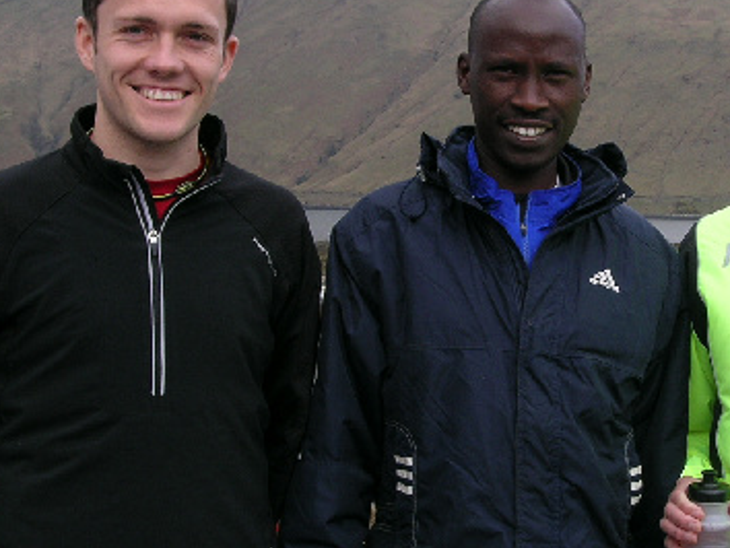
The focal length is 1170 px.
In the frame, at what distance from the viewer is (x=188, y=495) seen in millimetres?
2234

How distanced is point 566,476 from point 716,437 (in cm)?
43

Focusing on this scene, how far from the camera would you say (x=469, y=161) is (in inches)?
98.2

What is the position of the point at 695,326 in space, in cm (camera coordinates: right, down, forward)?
(73, 11, 251)

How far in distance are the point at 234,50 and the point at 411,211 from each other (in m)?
0.57

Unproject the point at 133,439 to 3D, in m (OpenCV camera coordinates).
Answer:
(-0.43, 0.31, 2.22)

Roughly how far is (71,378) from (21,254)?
0.26 meters

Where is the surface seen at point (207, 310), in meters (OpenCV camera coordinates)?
(-0.30, 0.07, 2.31)

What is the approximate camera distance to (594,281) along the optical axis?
7.69ft

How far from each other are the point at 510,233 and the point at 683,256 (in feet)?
1.56

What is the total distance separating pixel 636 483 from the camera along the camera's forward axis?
2355 millimetres

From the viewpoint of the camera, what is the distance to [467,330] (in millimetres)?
2280

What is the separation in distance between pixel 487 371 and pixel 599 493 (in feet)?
1.06

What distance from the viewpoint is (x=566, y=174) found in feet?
8.41

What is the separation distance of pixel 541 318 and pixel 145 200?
810mm

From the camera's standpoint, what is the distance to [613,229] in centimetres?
245

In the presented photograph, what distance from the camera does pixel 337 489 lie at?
2.30 m

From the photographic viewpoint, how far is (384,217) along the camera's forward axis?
241cm
